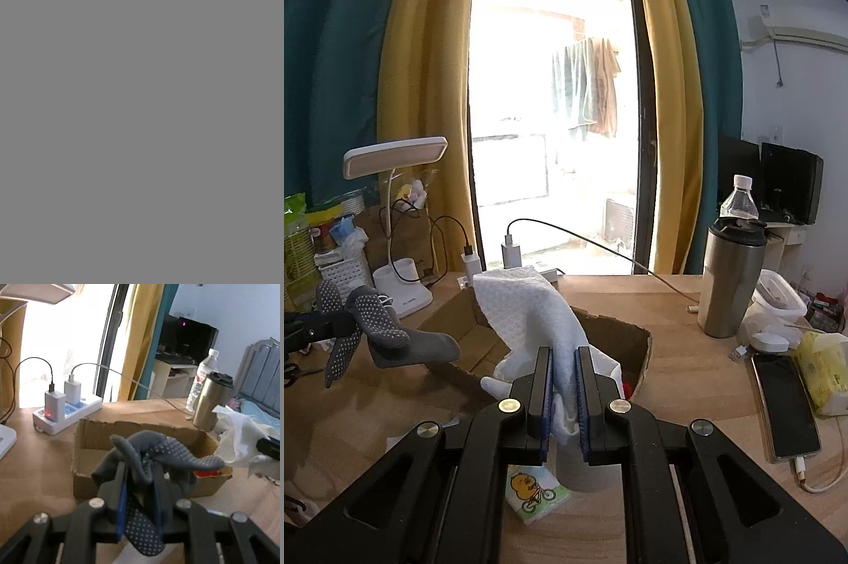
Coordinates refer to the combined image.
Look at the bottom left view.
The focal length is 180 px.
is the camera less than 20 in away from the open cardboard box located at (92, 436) yes
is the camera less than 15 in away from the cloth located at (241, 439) yes
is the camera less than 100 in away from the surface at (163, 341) yes
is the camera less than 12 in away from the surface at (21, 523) yes
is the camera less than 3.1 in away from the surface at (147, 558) no
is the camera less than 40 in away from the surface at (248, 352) no
